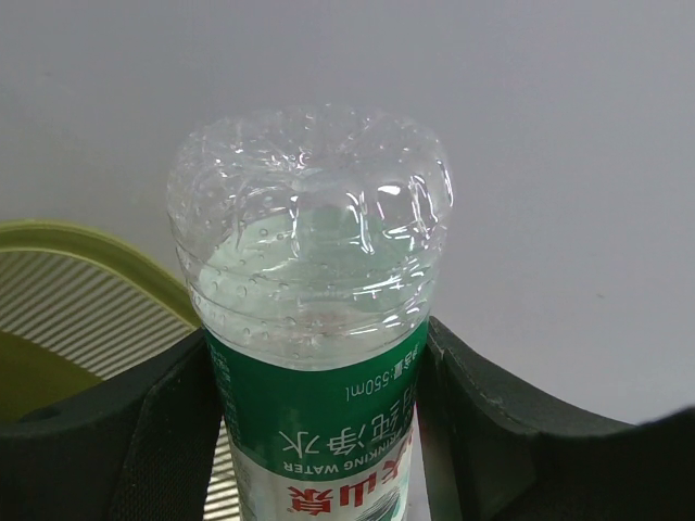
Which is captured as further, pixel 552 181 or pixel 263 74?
pixel 552 181

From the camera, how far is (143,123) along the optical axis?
245 millimetres

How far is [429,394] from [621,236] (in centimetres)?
30.1

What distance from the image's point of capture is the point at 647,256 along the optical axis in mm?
368

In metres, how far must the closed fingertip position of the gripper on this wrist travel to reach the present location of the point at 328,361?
0.05

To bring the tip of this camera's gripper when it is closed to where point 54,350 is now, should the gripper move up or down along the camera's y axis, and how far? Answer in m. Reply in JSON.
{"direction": "down", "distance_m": 0.032}

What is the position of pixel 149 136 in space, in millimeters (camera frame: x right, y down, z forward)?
(-106, -66, 250)

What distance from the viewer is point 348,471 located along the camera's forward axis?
113 mm

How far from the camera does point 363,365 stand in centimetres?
9.8

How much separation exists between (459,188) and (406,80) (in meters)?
0.08

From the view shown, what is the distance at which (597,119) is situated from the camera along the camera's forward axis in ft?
0.91

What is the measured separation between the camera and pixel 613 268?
1.235 ft

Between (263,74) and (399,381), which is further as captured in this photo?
(263,74)

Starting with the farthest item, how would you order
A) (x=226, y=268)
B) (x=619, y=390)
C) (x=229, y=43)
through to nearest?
1. (x=619, y=390)
2. (x=229, y=43)
3. (x=226, y=268)

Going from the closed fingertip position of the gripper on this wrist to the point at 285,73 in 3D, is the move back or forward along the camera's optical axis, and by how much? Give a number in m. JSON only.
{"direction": "forward", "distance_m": 0.091}

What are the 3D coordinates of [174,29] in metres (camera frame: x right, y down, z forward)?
(-0.082, -0.109, 0.222)

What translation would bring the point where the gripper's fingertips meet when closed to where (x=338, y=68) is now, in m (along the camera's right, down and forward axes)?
(0.004, -0.119, 0.094)

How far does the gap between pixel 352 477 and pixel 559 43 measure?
243 mm

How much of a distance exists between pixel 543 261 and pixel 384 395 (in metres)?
0.29

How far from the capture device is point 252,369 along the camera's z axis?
0.10m

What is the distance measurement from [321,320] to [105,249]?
0.17 meters

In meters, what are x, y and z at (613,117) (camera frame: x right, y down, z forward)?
(0.157, -0.084, 0.278)

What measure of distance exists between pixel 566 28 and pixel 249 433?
0.25 meters

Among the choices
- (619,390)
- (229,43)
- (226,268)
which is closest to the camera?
(226,268)

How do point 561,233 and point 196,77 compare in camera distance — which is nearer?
point 196,77

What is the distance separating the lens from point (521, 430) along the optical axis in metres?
0.06

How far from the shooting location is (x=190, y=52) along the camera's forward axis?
229 millimetres
